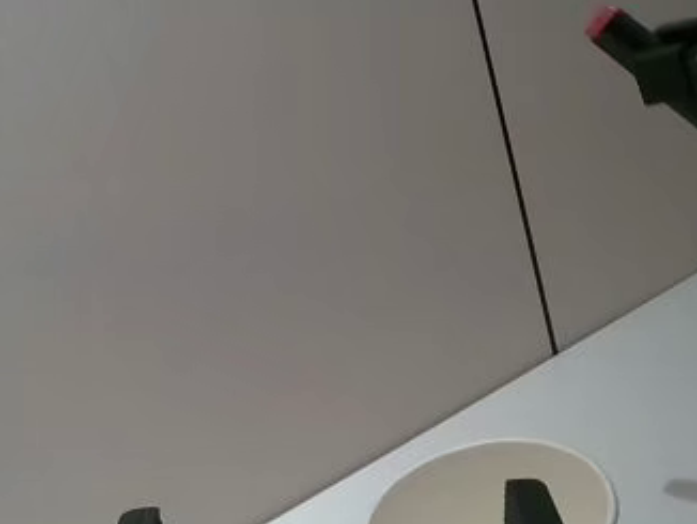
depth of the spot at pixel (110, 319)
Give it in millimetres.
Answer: 449mm
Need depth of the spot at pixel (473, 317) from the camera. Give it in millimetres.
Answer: 577mm
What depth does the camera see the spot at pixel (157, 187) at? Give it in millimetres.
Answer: 450mm
